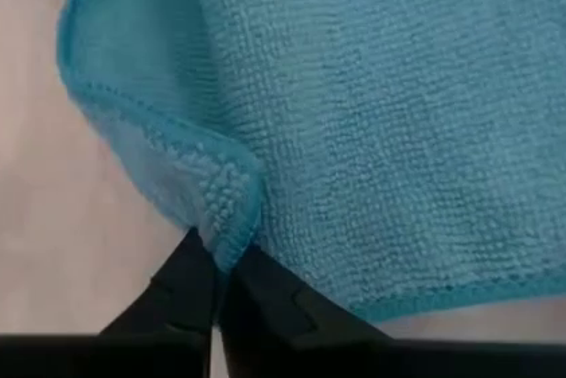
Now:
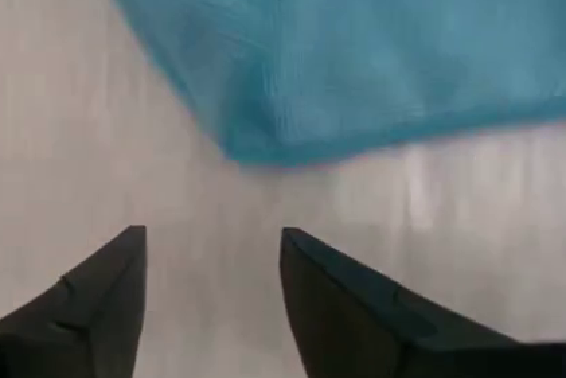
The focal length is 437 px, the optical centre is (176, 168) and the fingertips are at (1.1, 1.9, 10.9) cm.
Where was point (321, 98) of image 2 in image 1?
[336, 255]
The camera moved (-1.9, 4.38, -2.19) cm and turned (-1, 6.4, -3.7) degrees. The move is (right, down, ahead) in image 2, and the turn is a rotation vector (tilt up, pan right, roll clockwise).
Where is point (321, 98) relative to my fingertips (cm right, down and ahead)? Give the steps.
Match in image 1: (336, 255)
Lens distortion: small
With the camera's turn undone = (336, 255) rotated by (1, -6.4, 3.7) degrees = (277, 253)
Parallax in y = 253 − 98 = 155 px
Pixels from centre = 253 − 168 = 85 px
Depth = (focal length × move down − pixels from centre × move ahead) / parallax = (437 × 4.38 − 85 × (-2.19)) / 155 = (1914.06 − (-186.15)) / 155 = 2100.21 / 155 = 13.5 cm
Right of the camera = (x − centre x) × depth / focal length = (321 − 176) × 13.5 / 437 = 4.5 cm
Down from the camera = (y − centre y) × depth / focal length = (98 − 168) × 13.5 / 437 = -2.2 cm
Offset = (right, down, depth) − fingertips = (4.5, -2.2, 13.5) − (1.1, 1.9, 10.9) = (3.4, -4.1, 2.6) cm
Between the fingers? no
